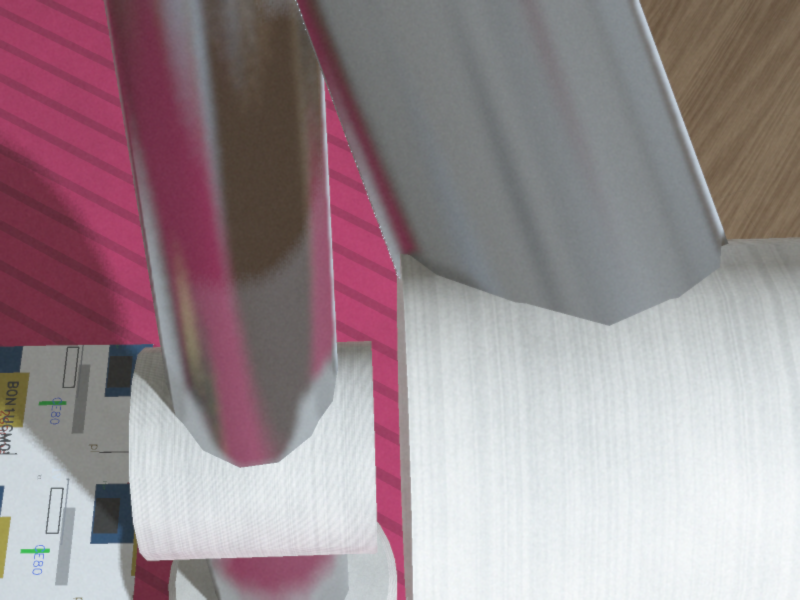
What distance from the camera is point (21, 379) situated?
83.0 cm

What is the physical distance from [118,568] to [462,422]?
54.4 centimetres

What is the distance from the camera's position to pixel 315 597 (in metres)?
0.677

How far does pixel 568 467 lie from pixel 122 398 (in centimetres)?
59.1

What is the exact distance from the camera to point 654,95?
0.938 ft

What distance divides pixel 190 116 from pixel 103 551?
0.388 metres

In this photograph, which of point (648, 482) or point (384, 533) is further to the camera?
point (384, 533)

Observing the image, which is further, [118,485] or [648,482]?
[118,485]

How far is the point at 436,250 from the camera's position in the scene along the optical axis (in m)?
0.284

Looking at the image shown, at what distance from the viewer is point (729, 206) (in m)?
2.043

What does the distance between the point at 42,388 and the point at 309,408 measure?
32.1 cm

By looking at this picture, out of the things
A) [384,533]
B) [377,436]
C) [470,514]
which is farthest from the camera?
[377,436]

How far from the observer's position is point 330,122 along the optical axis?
931 mm

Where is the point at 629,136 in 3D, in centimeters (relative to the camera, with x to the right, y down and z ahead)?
(4.4, -3.1, 27.9)

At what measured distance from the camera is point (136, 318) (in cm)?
85.2

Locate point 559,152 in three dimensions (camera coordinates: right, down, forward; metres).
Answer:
(0.030, -0.028, 0.274)

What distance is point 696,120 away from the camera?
6.970 feet

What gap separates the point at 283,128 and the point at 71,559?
39.0 cm

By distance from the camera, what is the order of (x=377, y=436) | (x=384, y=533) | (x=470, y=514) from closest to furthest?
(x=470, y=514) → (x=384, y=533) → (x=377, y=436)

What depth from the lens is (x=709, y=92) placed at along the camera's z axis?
2153 mm

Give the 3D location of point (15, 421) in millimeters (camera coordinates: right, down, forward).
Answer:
(-216, 68, 816)
